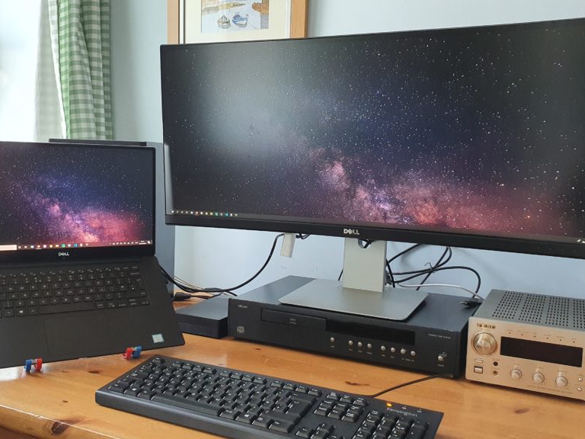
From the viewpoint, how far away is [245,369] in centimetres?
91

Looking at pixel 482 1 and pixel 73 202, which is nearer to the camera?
pixel 73 202

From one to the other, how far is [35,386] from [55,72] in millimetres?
1034

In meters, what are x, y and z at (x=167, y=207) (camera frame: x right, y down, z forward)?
(-0.24, -0.02, 1.12)

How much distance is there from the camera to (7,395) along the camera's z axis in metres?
0.78

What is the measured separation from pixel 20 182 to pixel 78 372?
0.34 meters

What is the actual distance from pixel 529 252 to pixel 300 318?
38 cm

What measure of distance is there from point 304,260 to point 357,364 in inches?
19.5

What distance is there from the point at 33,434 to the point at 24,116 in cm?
123

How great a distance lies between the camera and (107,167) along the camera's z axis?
1036 millimetres

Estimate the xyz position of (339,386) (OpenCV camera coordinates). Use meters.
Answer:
(0.07, 0.24, 0.85)

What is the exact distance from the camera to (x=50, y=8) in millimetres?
1562

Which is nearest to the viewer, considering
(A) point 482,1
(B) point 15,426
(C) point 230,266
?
(B) point 15,426

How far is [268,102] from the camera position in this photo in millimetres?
1033

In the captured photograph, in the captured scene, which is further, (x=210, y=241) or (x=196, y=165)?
(x=210, y=241)

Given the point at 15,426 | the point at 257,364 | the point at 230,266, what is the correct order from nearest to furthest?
the point at 15,426 → the point at 257,364 → the point at 230,266

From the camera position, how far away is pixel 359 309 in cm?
97

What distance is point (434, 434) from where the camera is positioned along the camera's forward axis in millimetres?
660

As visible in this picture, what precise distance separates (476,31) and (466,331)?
46 centimetres

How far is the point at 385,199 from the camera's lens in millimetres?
973

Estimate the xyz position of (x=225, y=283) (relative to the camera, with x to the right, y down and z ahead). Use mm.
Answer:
(-175, 167, 1520)

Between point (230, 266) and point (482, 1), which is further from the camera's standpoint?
point (230, 266)

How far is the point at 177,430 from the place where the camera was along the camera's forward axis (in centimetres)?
71
